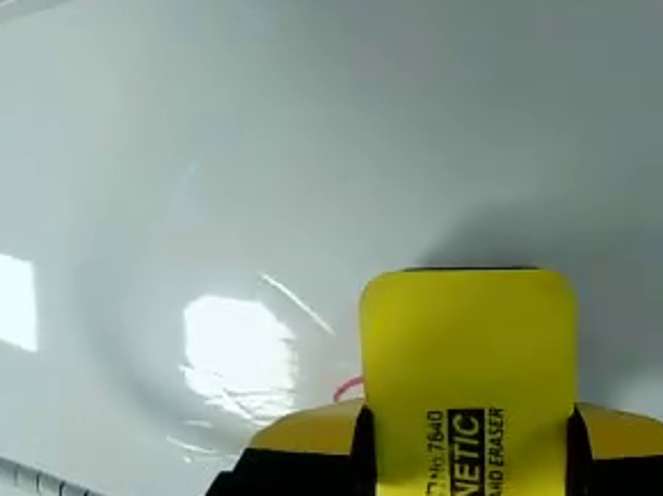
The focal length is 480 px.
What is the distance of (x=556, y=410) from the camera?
0.088m

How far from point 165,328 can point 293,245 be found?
2.38 inches

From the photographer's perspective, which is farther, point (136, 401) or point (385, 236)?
point (136, 401)

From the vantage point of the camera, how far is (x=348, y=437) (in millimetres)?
87

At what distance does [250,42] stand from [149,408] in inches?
5.49

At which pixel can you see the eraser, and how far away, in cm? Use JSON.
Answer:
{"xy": [469, 396], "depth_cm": 9.3}

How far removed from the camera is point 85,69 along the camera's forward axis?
18.1cm

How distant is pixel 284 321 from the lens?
0.510 feet

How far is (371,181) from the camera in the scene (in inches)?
5.74

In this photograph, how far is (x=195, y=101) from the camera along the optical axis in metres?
0.164

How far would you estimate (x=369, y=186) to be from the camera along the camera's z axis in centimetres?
14.6

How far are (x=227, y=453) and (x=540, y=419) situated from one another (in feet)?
0.390

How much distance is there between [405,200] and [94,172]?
12.6cm

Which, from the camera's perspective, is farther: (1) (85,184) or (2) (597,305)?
(1) (85,184)

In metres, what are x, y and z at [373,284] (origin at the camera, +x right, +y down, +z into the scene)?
(0.009, 0.008, 0.100)

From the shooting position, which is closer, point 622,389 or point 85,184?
point 622,389

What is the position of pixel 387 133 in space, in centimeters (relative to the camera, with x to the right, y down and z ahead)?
(1.7, -3.5, 14.4)

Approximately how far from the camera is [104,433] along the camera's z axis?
18.3 cm

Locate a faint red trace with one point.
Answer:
(344, 387)
